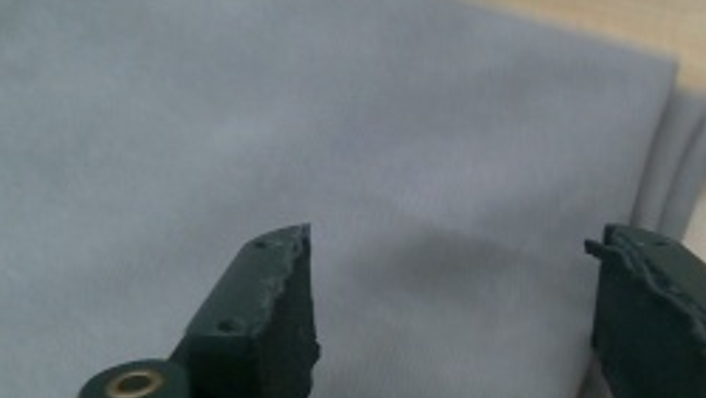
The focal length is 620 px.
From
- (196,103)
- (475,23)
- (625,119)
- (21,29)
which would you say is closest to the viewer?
(625,119)

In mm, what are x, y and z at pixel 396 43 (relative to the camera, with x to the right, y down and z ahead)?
(11, -38, 154)

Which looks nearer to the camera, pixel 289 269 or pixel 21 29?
pixel 289 269

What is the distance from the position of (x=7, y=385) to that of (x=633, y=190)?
0.158m

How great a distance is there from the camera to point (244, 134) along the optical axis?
0.165 meters

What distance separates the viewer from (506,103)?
0.132 meters

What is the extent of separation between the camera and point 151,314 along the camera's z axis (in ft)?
0.504

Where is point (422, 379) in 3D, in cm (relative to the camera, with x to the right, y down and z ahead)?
(1.2, 3.2, 10.5)

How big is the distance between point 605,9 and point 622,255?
93 mm

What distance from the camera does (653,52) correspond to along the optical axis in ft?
0.433

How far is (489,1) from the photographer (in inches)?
6.56

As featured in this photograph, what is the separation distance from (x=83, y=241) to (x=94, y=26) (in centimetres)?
6.7

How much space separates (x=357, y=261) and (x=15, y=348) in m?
0.102

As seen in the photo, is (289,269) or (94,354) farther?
(94,354)

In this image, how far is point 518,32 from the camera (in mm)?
142

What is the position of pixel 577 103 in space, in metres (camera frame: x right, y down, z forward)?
(0.046, -0.019, 0.122)

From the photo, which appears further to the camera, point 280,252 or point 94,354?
point 94,354

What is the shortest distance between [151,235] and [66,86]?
59 mm

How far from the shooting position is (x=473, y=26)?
0.481ft

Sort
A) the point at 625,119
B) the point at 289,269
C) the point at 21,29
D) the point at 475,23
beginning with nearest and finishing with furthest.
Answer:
the point at 289,269
the point at 625,119
the point at 475,23
the point at 21,29

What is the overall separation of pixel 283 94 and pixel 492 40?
0.055 meters

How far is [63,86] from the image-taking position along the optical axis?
0.191 metres

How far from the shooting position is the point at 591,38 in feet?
0.449
